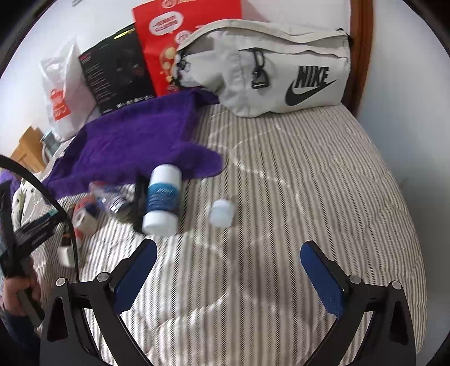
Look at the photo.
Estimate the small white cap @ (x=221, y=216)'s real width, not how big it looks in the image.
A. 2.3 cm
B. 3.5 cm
A. 2.3 cm

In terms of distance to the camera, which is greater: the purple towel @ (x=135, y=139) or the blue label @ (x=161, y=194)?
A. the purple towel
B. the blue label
A. the purple towel

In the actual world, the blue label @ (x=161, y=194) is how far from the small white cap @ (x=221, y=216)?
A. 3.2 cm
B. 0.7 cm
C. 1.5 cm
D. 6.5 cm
D. 6.5 cm

